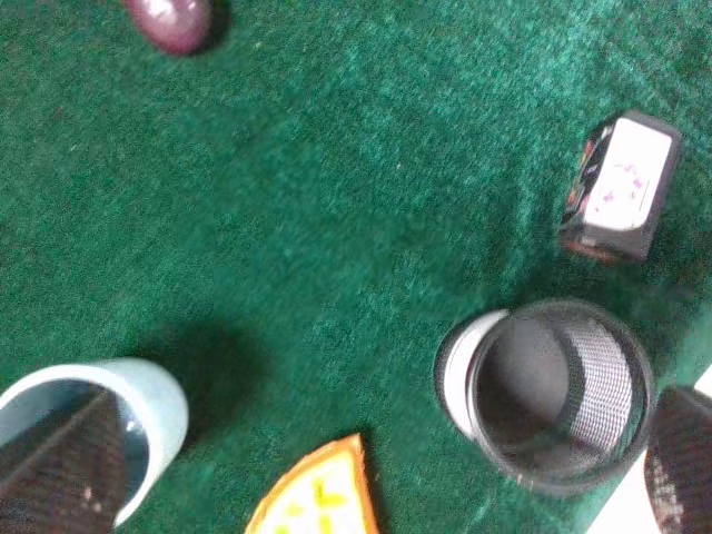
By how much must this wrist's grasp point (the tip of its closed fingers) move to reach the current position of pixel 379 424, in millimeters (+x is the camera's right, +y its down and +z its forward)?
(7, 60, 272)

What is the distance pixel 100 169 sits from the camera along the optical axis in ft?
1.28

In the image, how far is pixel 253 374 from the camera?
0.39 metres

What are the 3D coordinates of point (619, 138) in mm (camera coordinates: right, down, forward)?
(142, -74, 377)

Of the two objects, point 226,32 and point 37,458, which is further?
point 226,32

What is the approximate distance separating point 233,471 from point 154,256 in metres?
0.13

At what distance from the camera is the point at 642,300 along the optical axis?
0.42 metres

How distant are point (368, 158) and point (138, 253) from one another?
0.475 ft

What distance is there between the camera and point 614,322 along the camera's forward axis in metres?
0.32

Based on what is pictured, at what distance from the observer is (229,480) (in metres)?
0.39

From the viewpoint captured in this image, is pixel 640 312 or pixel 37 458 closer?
pixel 37 458

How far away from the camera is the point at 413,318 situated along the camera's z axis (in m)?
0.40

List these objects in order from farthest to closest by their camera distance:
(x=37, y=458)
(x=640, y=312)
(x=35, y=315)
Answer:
1. (x=640, y=312)
2. (x=35, y=315)
3. (x=37, y=458)

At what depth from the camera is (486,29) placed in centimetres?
41.6

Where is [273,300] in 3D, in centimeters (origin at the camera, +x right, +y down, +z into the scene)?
(-5.2, 1.7, 39.4)

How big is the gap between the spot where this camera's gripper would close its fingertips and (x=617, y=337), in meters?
0.23

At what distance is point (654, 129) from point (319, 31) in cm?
20.1

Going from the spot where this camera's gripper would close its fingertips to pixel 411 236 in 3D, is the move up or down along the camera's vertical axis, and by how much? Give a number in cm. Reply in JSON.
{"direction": "up", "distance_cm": 5.1}

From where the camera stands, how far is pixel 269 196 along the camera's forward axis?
39.7 centimetres

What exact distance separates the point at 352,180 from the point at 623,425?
199mm

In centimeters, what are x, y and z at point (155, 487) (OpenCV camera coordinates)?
(-11.6, 12.2, 38.2)

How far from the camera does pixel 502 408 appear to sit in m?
0.39

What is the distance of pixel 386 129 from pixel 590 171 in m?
0.12

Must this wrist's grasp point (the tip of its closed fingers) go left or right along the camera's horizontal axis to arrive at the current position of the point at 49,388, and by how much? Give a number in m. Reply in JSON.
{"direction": "left", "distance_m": 0.140}

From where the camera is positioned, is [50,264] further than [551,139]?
No

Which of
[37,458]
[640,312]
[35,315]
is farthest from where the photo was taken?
[640,312]

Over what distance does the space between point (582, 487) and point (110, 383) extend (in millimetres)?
210
